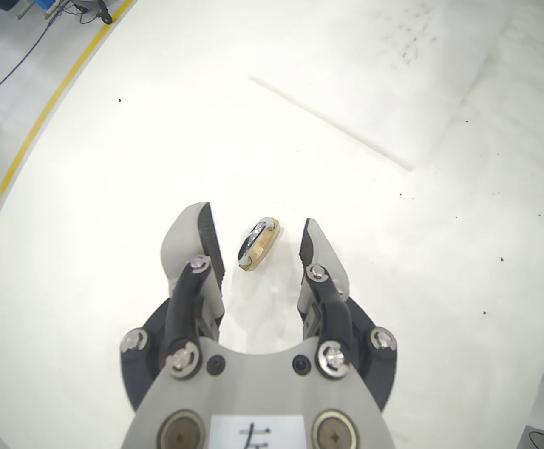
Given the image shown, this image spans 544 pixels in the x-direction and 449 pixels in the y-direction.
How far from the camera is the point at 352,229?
0.596ft

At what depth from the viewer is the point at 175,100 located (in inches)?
8.90

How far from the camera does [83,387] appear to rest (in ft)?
0.583

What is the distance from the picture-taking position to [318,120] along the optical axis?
7.99 inches

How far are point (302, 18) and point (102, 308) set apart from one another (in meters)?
0.389

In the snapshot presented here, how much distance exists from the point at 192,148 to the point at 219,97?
66 millimetres

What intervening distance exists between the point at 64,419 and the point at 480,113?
0.523m

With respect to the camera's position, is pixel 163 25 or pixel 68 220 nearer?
pixel 68 220

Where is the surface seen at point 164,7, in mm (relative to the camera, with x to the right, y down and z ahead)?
(-142, -308, 259)

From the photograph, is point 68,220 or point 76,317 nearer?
point 76,317

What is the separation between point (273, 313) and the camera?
6.90 inches

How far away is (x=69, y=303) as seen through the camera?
0.195 metres

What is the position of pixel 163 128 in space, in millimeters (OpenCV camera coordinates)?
(-112, -108, 221)

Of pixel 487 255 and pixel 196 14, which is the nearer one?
pixel 487 255

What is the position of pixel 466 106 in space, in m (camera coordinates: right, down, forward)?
(0.210, -0.124, 0.191)

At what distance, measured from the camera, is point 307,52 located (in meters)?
0.218

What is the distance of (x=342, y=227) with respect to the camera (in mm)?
183

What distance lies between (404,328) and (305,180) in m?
0.154

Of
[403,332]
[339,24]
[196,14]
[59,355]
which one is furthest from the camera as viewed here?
[196,14]

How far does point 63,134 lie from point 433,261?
43.0cm

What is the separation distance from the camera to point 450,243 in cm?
17.2

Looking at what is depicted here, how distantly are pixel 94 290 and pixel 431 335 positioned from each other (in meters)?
0.313

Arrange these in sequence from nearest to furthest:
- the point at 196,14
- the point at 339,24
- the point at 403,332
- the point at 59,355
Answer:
1. the point at 403,332
2. the point at 59,355
3. the point at 339,24
4. the point at 196,14
